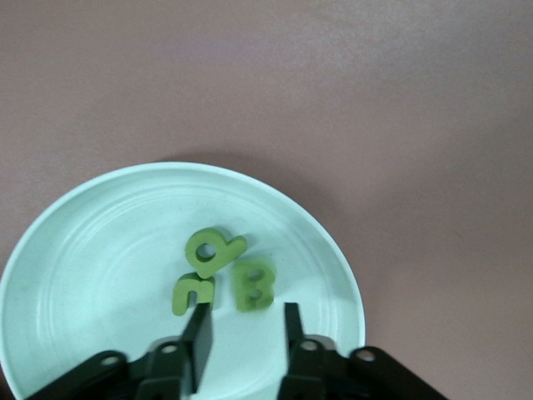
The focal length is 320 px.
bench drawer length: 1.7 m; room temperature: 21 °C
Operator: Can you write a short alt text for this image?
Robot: Black gripper jaws reach over a mint plate holding three green letter-shaped pieces.
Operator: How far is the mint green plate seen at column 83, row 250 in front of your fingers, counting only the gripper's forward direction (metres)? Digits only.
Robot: 0.023
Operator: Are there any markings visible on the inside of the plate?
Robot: Faint curved rings can be seen on it, but no printed design.
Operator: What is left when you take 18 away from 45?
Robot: It leaves 27.
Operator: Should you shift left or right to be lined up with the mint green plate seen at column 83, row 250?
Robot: left
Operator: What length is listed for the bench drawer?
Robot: The bench drawer's length is listed as 1.7 m.
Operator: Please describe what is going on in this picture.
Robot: A round, pale mint plate sits on a plain brownish surface with three green letter-shaped pieces on it. The two black jaws of a gripper reach in from the bottom edge, over the plate.
